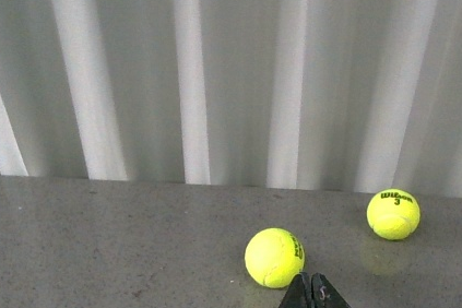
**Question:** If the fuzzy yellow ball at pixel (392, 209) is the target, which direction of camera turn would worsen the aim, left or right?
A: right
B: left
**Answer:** B

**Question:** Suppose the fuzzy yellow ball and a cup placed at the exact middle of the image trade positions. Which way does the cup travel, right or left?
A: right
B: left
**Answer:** A

